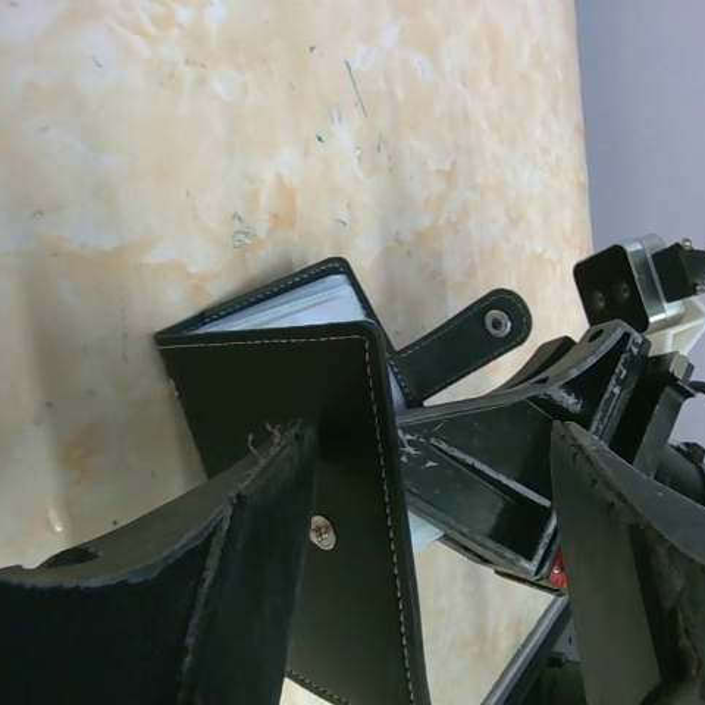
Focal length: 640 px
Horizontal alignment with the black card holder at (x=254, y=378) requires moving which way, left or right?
left
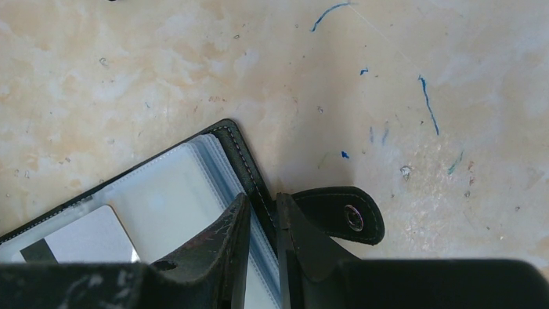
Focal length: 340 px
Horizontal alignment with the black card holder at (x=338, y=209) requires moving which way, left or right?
right
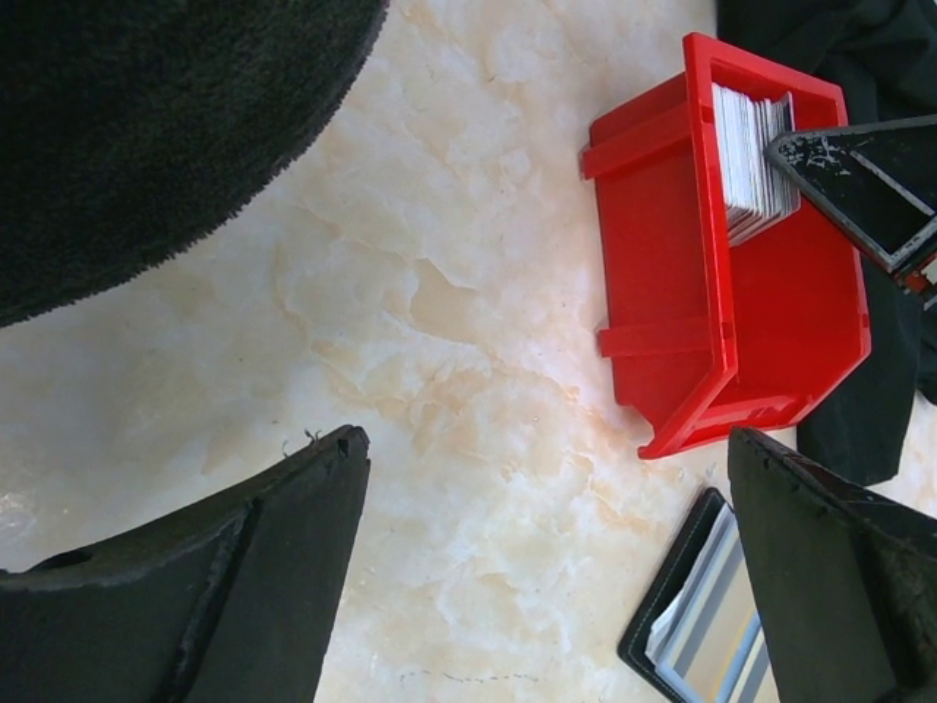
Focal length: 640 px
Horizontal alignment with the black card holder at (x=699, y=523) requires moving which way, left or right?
right
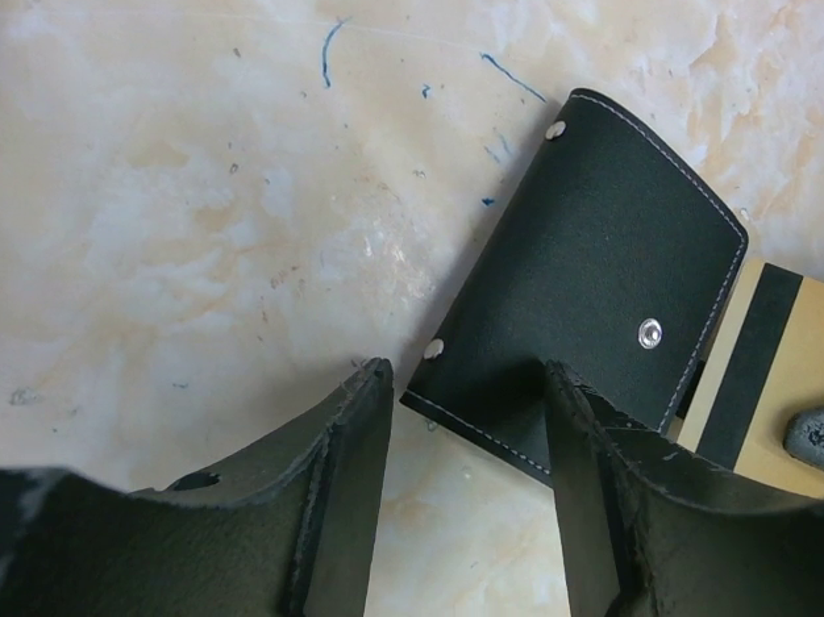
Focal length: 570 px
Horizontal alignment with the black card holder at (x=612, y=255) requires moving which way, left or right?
right
